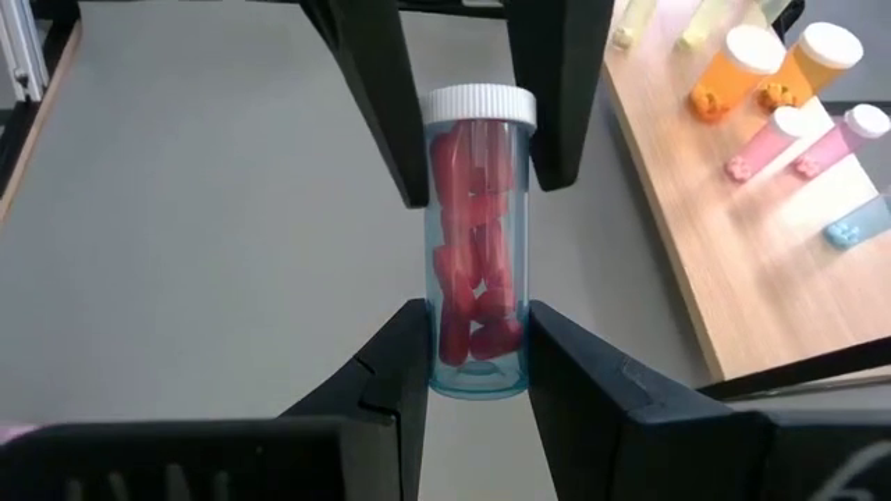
Q: Suppose the white cap @ x=468, y=102 gets towed away from the pink-red medicine bottle @ x=784, y=130. Which side of the white cap @ x=468, y=102 is at the back, left or right?
A: right
Q: With only the camera's flash as light, would the white cap @ x=468, y=102 receive less flash light than the pink-red medicine bottle @ x=784, y=130?
A: no
Q: For the slowest grab of the pink-red medicine bottle @ x=784, y=130, should the gripper parked at the left or right edge of the picture be used?
A: left
